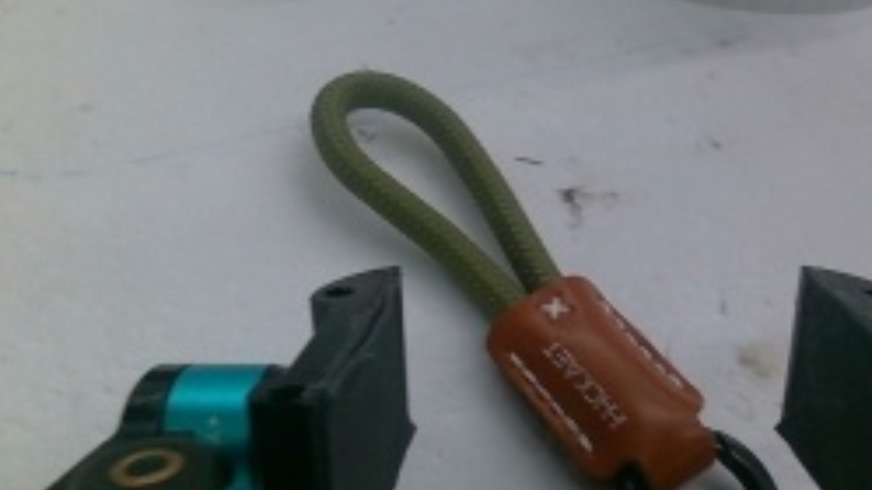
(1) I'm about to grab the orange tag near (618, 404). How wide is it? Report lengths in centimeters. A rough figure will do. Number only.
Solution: 2
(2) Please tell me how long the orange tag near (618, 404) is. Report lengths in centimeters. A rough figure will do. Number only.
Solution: 4
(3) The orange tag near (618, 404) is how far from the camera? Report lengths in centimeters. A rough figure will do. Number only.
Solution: 12
